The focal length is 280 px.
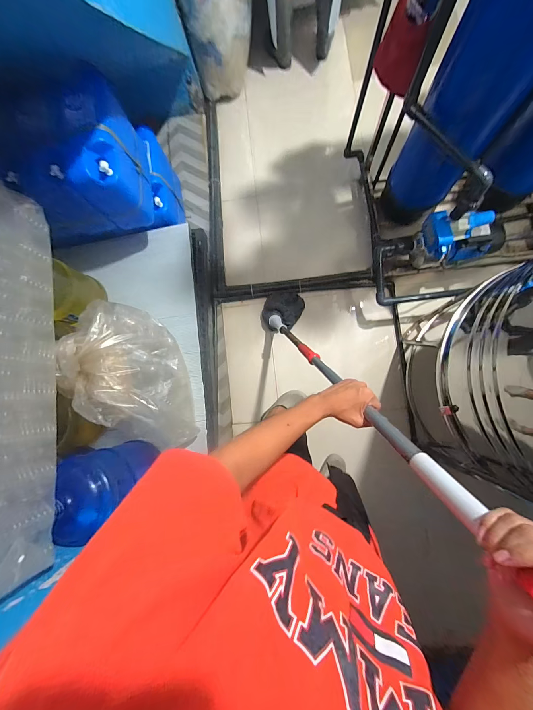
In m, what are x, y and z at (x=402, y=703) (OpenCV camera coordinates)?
(0.104, 0.266, 0.214)

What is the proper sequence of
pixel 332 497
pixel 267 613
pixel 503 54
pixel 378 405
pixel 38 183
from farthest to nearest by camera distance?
pixel 38 183, pixel 503 54, pixel 378 405, pixel 332 497, pixel 267 613

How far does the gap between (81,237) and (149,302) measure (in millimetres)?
424

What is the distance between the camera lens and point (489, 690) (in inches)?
10.83

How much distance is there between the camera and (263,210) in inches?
61.23

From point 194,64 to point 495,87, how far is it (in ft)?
4.619

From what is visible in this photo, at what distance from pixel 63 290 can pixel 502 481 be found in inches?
65.86

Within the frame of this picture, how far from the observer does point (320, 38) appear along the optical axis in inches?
61.97

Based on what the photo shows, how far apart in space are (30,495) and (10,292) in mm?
525

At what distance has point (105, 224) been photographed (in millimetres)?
1169

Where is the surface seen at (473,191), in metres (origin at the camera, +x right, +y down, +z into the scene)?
(0.677, -0.534, 0.916)

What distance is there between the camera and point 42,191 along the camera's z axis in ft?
3.288

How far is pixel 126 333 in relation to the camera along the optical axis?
1.091 m

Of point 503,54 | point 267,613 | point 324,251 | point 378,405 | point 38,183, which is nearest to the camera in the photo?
point 267,613

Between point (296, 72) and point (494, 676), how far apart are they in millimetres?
2447

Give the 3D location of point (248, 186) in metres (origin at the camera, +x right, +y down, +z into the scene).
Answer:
(-0.105, -0.958, 1.597)

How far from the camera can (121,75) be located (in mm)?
1306

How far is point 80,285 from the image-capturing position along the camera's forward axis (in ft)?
3.980

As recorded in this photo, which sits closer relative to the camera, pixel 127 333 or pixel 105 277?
pixel 127 333

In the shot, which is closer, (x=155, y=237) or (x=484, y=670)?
(x=484, y=670)

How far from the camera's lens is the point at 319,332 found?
144.1cm

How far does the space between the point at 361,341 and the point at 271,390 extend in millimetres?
525

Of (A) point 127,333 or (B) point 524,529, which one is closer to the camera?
(B) point 524,529
